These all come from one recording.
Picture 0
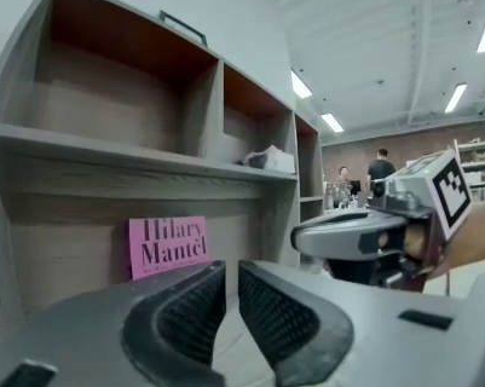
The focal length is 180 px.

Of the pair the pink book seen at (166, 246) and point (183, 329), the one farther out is the pink book seen at (166, 246).
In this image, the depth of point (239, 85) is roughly 379 millimeters.
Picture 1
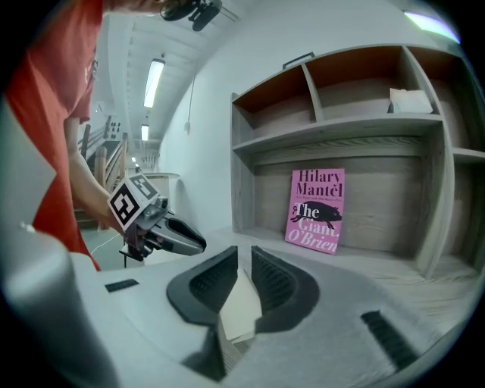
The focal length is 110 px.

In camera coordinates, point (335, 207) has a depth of 264 millimeters.
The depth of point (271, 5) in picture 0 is 803 millimeters.
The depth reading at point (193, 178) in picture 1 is 1139 millimeters.
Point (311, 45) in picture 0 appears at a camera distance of 1726 millimeters.
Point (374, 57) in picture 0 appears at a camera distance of 1752 millimeters.
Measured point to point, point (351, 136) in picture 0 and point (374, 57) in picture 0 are 2169 millimeters apart.
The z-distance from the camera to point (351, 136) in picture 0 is 3745 millimeters.
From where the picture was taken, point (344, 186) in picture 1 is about 253 millimeters away.
